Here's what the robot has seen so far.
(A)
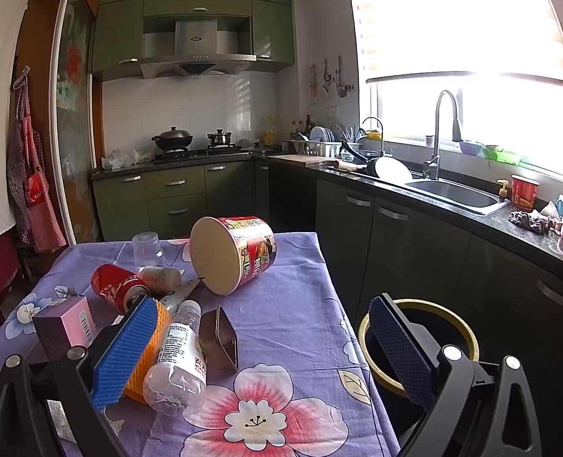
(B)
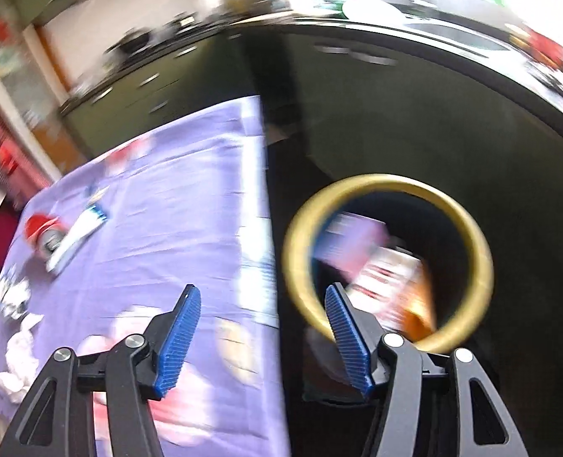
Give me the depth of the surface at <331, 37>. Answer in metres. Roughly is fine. 0.60 meters
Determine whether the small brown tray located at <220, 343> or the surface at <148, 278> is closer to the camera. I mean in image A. the small brown tray located at <220, 343>
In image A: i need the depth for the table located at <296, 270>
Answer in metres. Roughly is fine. 0.50 meters
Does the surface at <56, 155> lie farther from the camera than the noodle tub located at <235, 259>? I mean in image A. yes
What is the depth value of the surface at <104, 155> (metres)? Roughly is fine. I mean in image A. 1.86 meters
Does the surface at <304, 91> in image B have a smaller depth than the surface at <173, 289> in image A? no
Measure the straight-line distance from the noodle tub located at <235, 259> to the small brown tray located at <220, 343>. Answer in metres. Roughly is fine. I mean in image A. 0.15 meters
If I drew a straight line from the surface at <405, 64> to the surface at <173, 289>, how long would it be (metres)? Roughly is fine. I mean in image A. 1.65 meters
